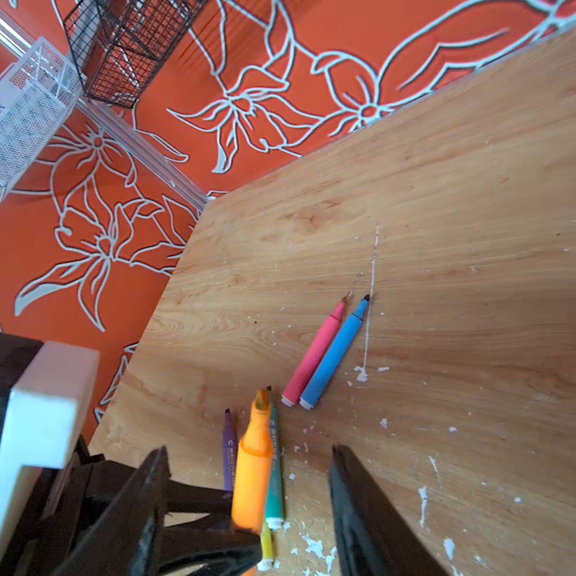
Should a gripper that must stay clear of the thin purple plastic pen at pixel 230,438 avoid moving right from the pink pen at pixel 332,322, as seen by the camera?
no
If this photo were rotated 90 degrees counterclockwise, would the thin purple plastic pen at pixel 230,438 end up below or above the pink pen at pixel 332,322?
below
